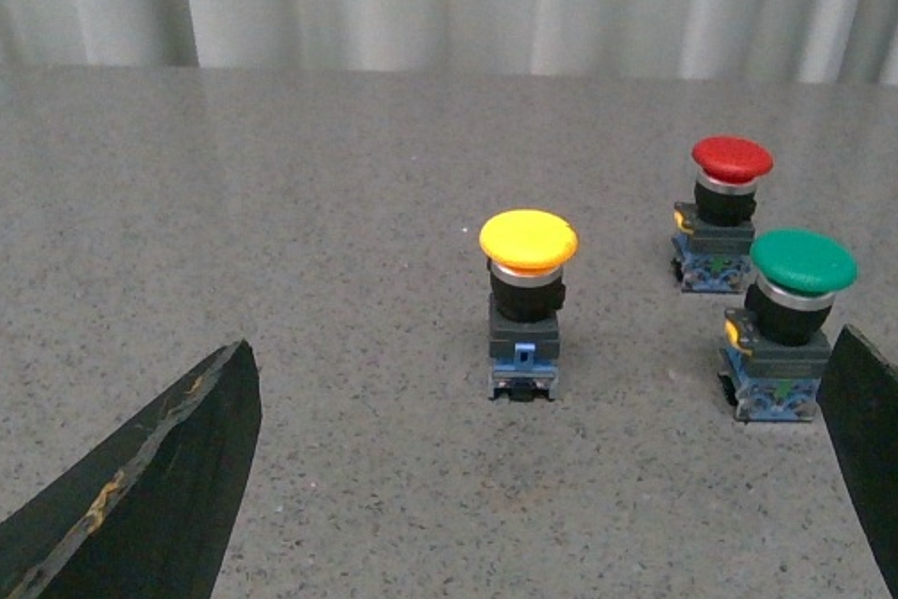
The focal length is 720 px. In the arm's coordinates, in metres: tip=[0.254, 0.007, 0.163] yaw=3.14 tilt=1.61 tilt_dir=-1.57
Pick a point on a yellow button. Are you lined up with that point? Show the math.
Yellow button: at (528, 306)
Spot straight below the gripper: below the picture
Error right in the picture ≈ 0.020 m
Error up in the picture ≈ 0.152 m
Picture right, in the arm's axes = (cos(yaw), sin(yaw)) = (cos(3.14), sin(3.14)) = (-1.000, 0.002)
Picture up, in the arm's axes = (-sin(yaw), cos(yaw)) = (-0.002, -1.000)
Move = error right × picture right + error up × picture up = 0.020 × (-1.000, 0.002) + 0.152 × (-0.002, -1.000) = (-0.020, -0.152) m
Target = tip + move = (0.254, 0.007) + (-0.020, -0.152) = (0.234, -0.145) m
Length of the move = √((-0.020)² + (-0.152)²) = 0.153 m
Lined up (within 0.02 m)? 0.153 ≥ 0.02, so no
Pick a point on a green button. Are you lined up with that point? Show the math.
Green button: at (787, 326)
Spot straight below the gripper: below the picture
Error right in the picture ≈ 0.118 m
Error up in the picture ≈ 0.139 m
Picture right, in the arm's axes = (cos(yaw), sin(yaw)) = (cos(3.14), sin(3.14)) = (-1.000, 0.002)
Picture up, in the arm's axes = (-sin(yaw), cos(yaw)) = (-0.002, -1.000)
Move = error right × picture right + error up × picture up = 0.118 × (-1.000, 0.002) + 0.139 × (-0.002, -1.000) = (-0.118, -0.139) m
Target = tip + move = (0.254, 0.007) + (-0.118, -0.139) = (0.136, -0.132) m
Length of the move = √((-0.118)² + (-0.139)²) = 0.182 m
Lined up (within 0.02 m)? 0.182 ≥ 0.02, so no
